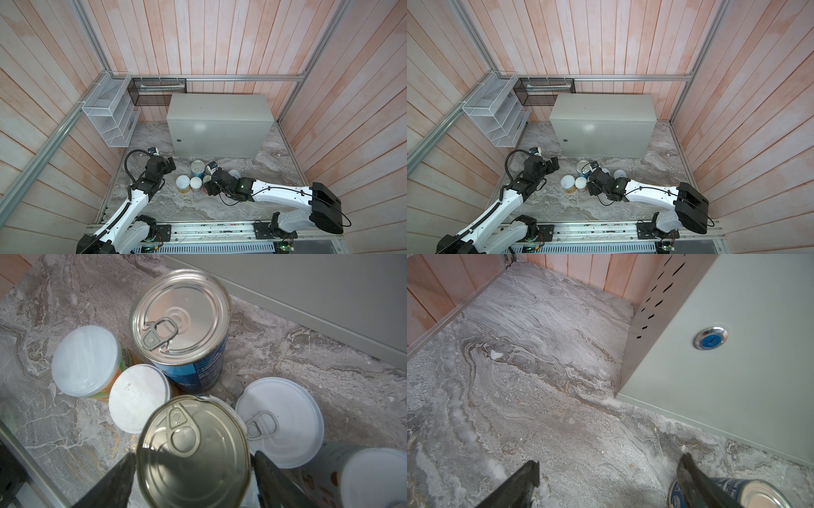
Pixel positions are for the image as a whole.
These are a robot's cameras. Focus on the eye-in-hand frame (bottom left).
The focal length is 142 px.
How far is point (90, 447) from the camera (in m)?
0.211
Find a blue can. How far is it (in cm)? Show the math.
Pixel: (180, 315)
Endpoints: (130, 320), (226, 337)
Span in pixels = √((226 - 130)² + (337 - 320)²) = 97 px
True span ≈ 8.4 cm
Distance from the camera = focal length · true span / span in pixels = 142 · 8.4 / 97 = 12.3 cm
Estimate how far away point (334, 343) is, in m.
0.200
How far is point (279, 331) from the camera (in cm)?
21.5
